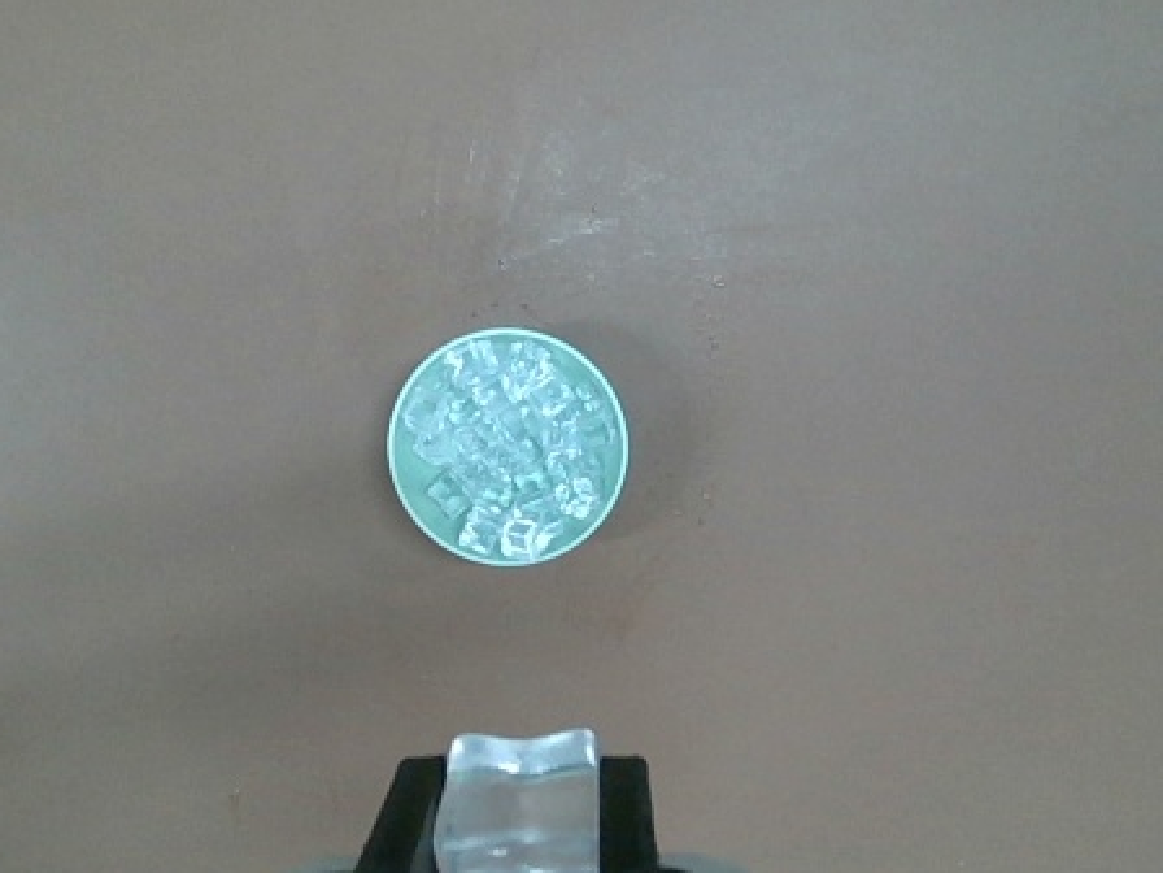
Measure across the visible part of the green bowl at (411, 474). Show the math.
Physical span ≈ 13.4 cm
Edge pixels: (388, 446), (626, 446)
Apparent span = 626 - 388 = 238 px
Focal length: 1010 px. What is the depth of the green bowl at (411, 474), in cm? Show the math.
Distance from the camera = focal length · physical span / apparent span = 1010 · 13.4 / 238 = 56.9 cm
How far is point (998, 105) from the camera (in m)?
0.58
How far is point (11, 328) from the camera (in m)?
0.60
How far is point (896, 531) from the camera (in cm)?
62.3
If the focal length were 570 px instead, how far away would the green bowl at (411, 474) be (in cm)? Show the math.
Distance from the camera = focal length · physical span / apparent span = 570 · 13.4 / 238 = 32.1 cm
